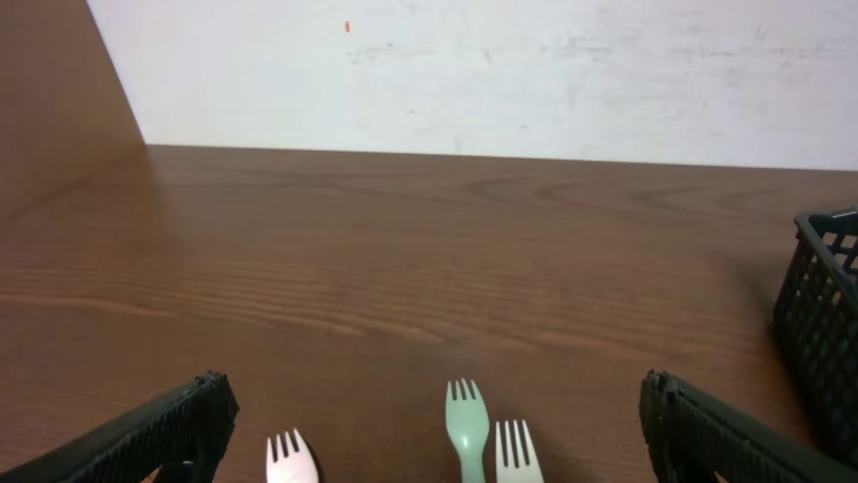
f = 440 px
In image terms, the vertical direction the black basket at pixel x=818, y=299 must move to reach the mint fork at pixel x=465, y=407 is down.
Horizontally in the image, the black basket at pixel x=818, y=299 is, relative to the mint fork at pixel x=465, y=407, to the right.
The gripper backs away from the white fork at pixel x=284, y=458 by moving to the right.
